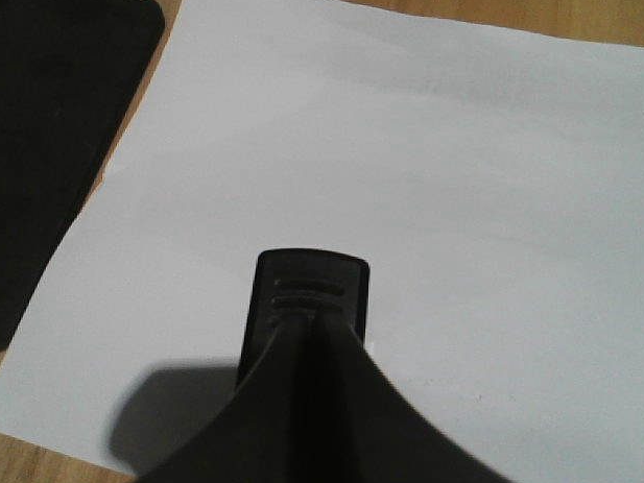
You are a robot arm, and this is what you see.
If I'm looking through this camera, how far away is the spot at pixel <342, 82>?
Answer: That's 0.242m.
in the picture how much farther away the spot at pixel <6, 285> is than the spot at pixel <327, 375>
Answer: The spot at pixel <6, 285> is farther by 0.120m.
What distance separates the spot at pixel <361, 141> from the camera?
Answer: Its depth is about 0.230m.
I'd like to know which is nearer the camera: the spot at pixel <395, 244> or the spot at pixel <315, 445>.
Answer: The spot at pixel <315, 445>, by the look of it.
how far away is the spot at pixel <255, 466> from the camera in this shot
Answer: Depth: 0.064m.
Can you measure the spot at pixel <327, 375> to the spot at pixel <342, 82>?
Answer: Somewhere around 0.179m.
Estimate, in the real 3D scene, the distance from the spot at pixel <315, 445> to the spot at pixel <6, 285>.
Answer: About 0.173m.
In the actual world, the spot at pixel <255, 466> is how far from the spot at pixel <361, 141>?
Answer: Estimated: 0.183m.
